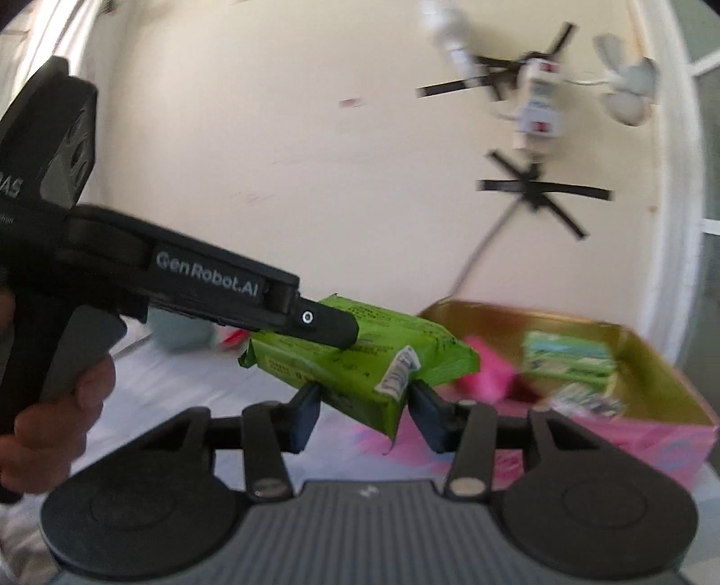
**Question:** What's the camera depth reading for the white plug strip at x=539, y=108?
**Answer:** The depth is 14.1 in.

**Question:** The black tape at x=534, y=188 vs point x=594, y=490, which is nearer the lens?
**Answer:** The closer one is point x=594, y=490.

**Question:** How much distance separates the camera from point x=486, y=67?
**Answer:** 15.9 in or so.

